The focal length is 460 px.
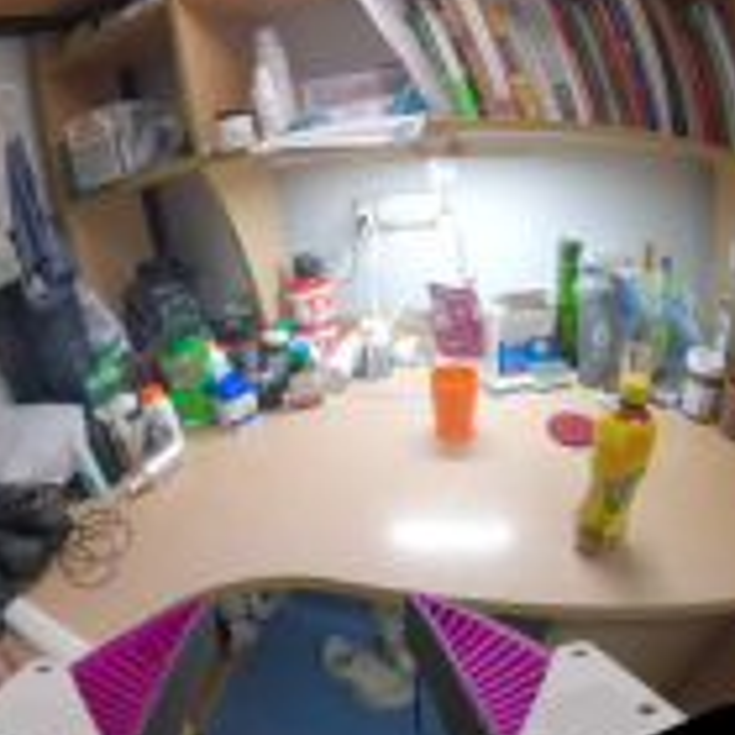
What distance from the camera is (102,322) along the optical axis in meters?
0.860

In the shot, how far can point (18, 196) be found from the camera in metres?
0.647

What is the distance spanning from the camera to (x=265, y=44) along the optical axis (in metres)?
0.691

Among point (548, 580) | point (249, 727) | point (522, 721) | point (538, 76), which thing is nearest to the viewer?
point (522, 721)

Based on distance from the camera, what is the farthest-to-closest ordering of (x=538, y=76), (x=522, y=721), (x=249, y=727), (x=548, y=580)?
(x=249, y=727) → (x=538, y=76) → (x=548, y=580) → (x=522, y=721)

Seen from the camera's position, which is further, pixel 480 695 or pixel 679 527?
pixel 679 527

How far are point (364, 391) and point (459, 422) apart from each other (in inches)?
9.44

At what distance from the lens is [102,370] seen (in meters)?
0.770

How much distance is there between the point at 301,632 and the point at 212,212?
4.041 feet

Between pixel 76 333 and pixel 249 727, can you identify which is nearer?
pixel 76 333

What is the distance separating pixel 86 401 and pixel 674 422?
109.6cm

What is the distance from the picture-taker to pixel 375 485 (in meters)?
0.623

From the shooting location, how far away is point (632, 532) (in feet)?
1.562

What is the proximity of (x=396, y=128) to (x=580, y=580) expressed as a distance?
2.037 ft

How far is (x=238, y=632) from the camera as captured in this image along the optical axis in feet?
3.587

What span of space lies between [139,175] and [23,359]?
46.0 centimetres

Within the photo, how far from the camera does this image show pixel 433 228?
3.408 ft

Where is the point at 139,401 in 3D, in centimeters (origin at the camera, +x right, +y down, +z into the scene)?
(-40.0, 5.3, 73.6)

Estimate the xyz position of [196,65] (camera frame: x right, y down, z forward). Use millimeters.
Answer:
(-280, -559, 648)

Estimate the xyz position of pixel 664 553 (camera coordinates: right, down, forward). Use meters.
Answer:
(0.371, 0.207, 0.433)

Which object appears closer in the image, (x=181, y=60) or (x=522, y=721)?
(x=522, y=721)

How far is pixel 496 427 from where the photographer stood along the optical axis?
2.362 ft

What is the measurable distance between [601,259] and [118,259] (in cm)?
111.5
